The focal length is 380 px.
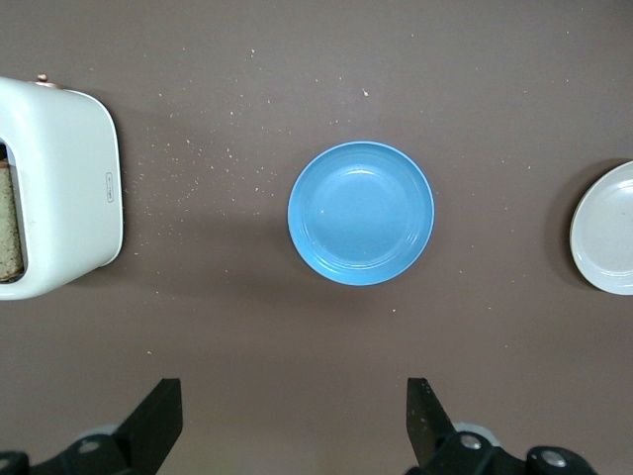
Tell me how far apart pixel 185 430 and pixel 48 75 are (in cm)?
55.6

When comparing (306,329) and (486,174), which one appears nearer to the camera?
(486,174)

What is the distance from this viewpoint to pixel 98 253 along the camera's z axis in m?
0.473

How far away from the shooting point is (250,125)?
51.2cm

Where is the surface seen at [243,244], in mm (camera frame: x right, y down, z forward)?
(-109, 5, 551)

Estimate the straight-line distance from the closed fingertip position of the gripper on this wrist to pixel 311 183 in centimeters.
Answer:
38.3

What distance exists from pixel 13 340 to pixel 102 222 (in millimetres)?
283

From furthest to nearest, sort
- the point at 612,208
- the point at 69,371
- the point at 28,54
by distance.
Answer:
the point at 69,371 > the point at 612,208 > the point at 28,54

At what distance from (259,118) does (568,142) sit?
426mm

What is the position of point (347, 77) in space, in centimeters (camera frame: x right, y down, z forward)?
(3.6, -21.5, 50.0)

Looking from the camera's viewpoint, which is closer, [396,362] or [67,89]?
[67,89]

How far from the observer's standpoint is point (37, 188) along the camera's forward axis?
0.368 m

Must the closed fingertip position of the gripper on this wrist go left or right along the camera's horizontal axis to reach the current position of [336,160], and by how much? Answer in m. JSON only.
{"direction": "right", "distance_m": 0.033}

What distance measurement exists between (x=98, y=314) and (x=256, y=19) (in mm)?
473

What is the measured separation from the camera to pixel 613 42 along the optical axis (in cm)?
49.7

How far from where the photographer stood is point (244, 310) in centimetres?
57.5

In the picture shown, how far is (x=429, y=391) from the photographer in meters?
0.135

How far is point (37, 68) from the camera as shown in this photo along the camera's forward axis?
48.8 cm

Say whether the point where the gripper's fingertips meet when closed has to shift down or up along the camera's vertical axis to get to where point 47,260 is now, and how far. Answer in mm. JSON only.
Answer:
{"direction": "up", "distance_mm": 43}

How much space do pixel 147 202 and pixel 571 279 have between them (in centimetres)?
63.3

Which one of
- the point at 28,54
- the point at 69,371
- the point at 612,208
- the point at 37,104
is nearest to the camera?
the point at 37,104

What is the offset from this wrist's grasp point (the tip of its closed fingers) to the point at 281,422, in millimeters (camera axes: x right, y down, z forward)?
(-53, 233, 459)

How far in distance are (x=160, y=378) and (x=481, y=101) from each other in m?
0.623

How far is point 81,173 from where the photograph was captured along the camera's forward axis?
1.385ft

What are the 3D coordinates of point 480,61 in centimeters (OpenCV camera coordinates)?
(21.0, -23.6, 49.9)

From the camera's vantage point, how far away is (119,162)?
51.7 centimetres

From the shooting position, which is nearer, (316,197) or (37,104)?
(37,104)
